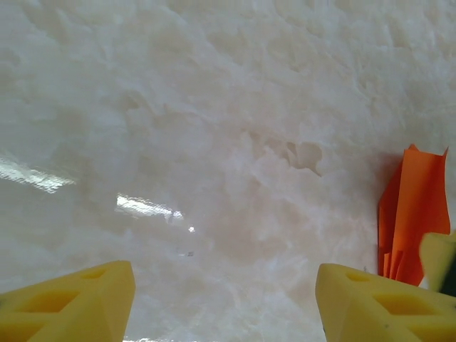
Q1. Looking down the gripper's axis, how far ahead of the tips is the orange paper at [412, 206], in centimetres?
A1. ~15.1 centimetres.

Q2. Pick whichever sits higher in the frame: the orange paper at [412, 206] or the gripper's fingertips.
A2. The orange paper at [412, 206].

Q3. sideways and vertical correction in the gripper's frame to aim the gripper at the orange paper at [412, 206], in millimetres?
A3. 174 millimetres to the right, then 69 millimetres down.

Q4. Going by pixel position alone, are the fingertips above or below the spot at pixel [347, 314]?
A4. Above.

